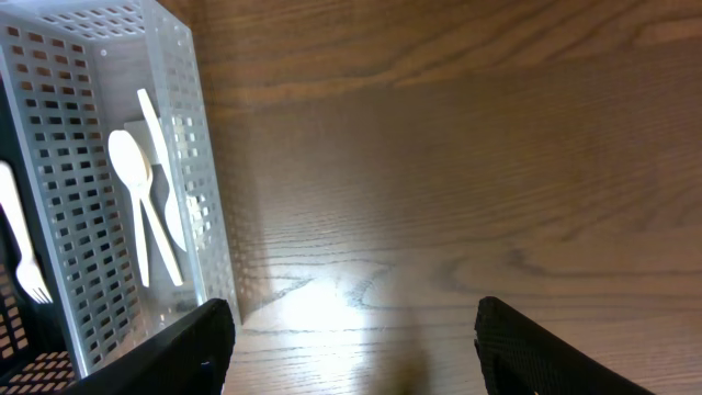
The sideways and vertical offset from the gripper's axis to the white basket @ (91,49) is 25 centimeters to the left and 6 centimeters up.
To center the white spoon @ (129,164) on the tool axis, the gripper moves 21 centimeters to the left and 4 centimeters down.
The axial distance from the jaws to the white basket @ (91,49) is 30 centimeters.
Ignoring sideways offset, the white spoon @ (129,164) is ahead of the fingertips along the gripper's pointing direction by 25 centimeters.
